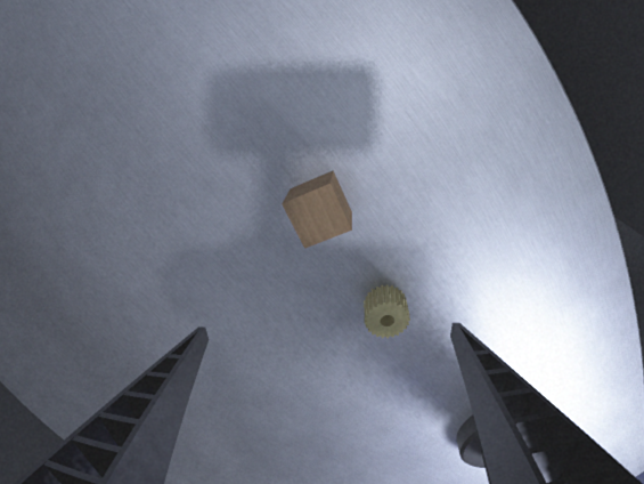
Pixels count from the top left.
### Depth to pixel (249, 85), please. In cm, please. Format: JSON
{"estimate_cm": 17.2}

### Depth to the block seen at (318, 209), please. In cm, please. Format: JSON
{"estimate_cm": 17.1}

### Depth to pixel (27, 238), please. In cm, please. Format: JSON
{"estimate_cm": 22.6}

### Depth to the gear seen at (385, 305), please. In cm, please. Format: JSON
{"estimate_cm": 20.0}

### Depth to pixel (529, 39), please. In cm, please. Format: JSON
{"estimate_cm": 14.7}

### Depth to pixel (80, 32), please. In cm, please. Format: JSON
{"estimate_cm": 16.0}

